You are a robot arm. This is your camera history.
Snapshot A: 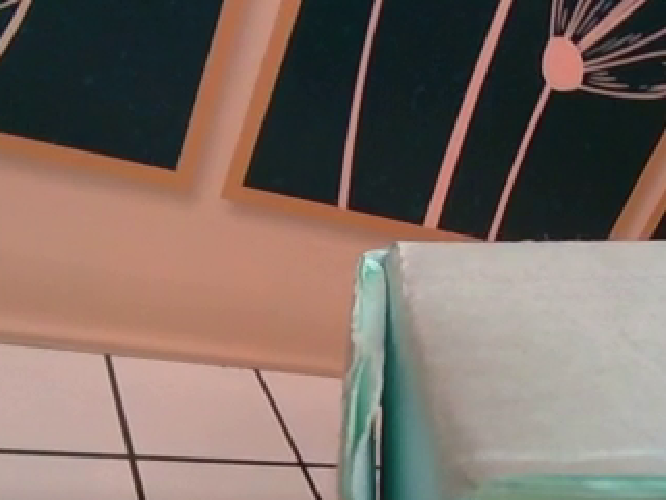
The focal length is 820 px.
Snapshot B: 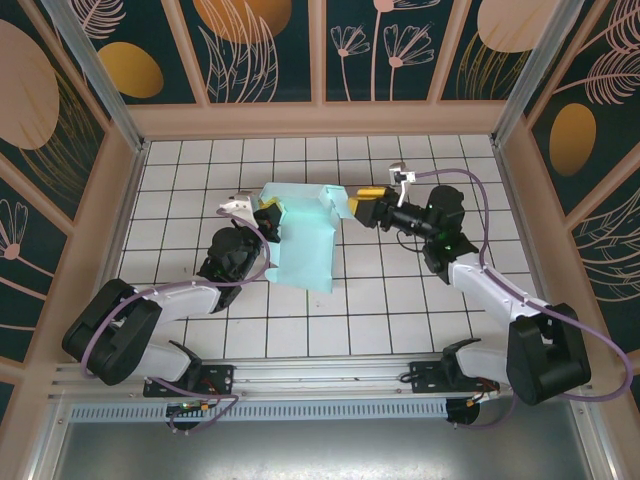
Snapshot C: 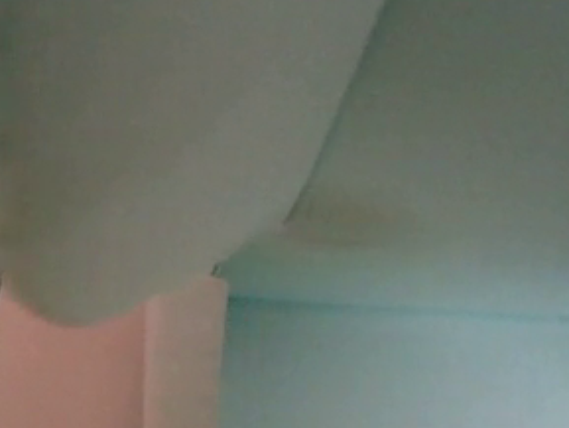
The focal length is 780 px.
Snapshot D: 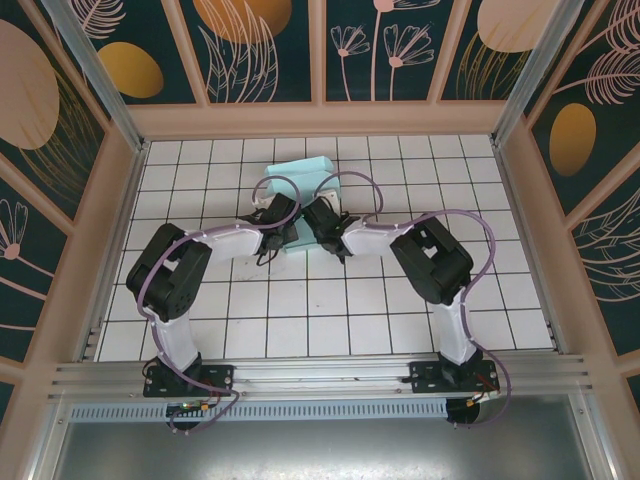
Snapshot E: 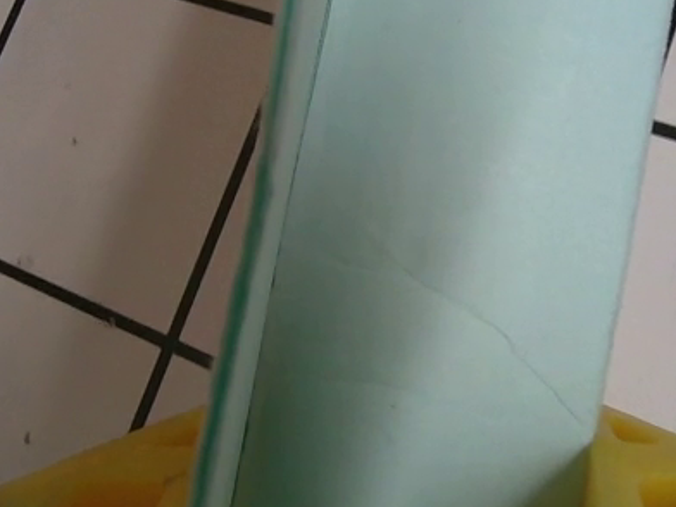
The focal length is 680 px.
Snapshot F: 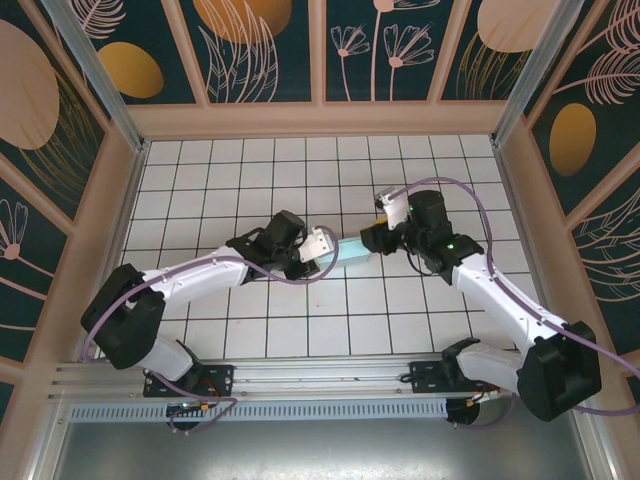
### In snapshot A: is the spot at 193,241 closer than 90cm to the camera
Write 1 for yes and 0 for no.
1

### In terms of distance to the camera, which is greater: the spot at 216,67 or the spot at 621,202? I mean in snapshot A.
The spot at 621,202, by depth.

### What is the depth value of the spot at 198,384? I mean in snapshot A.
Estimated at 50.8cm.

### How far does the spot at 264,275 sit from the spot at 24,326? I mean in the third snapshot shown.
That's roughly 3.5cm.

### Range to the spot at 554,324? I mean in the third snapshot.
13.5cm.

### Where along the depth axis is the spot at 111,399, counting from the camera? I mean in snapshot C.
Roughly 11.0cm from the viewpoint.

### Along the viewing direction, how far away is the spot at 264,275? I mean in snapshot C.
About 10.9cm.

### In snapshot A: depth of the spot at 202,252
It's 54.0cm away.

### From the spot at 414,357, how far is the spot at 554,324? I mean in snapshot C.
They're about 2.6cm apart.

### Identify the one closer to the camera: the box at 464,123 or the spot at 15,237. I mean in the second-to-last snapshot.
The box at 464,123 is nearer.

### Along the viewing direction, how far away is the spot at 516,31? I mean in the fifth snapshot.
Close to 7.5cm.

